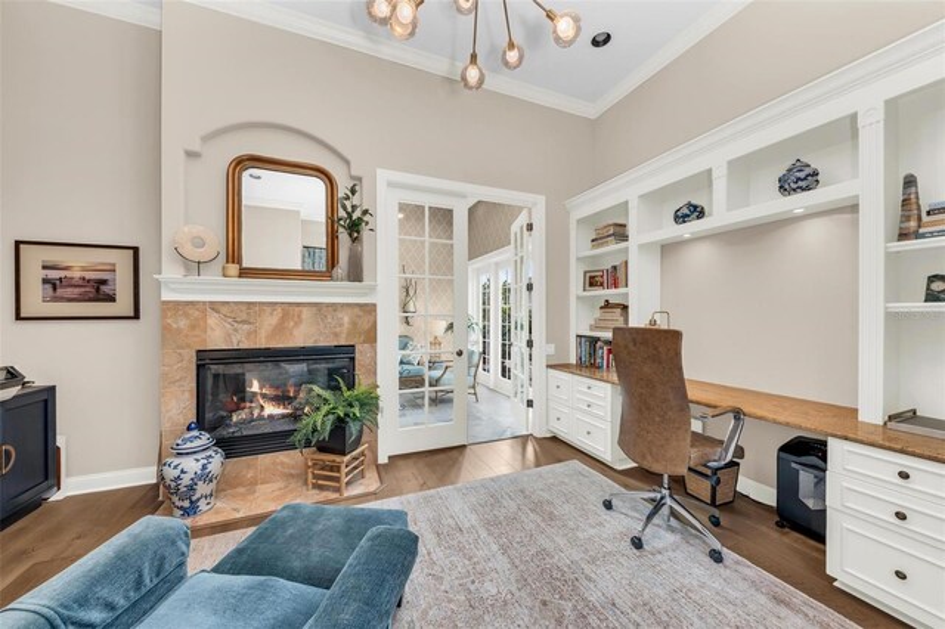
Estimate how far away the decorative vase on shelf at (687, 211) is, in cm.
285.4
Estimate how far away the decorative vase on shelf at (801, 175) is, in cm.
220.9
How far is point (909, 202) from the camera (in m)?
1.77
